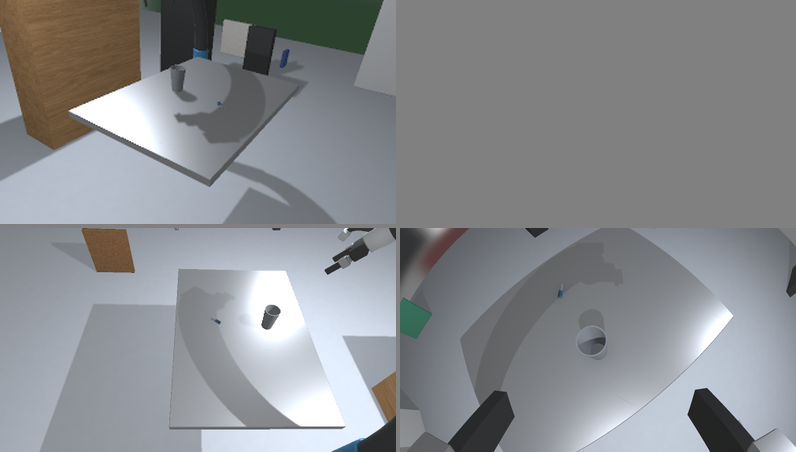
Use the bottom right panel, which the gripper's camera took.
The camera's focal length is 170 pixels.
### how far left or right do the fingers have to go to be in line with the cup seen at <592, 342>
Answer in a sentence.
The side offset from the fingertips to the cup seen at <592, 342> works out to 19mm left.

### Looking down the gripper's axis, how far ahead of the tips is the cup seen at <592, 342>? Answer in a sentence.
The approach depth from the fingertips to the cup seen at <592, 342> is about 343mm.

